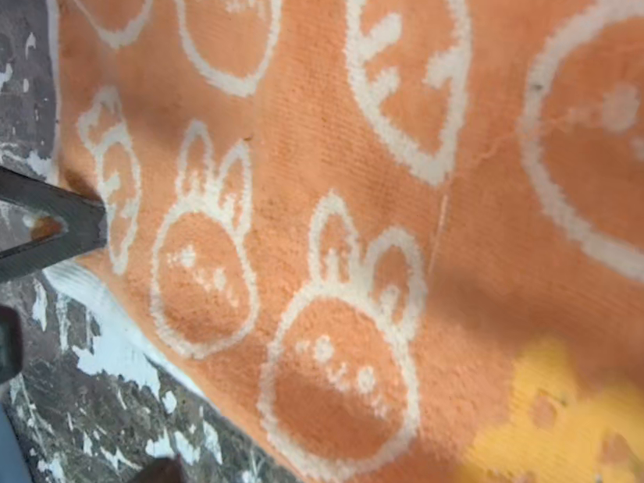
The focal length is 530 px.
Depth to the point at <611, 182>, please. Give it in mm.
90 mm.
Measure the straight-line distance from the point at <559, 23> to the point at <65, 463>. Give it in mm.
309 mm.
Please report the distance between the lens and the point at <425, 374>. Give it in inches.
5.1 in.
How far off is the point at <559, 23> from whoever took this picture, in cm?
9.0 cm.
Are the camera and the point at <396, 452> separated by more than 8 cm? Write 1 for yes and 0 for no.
1
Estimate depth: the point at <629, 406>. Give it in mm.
96 mm.
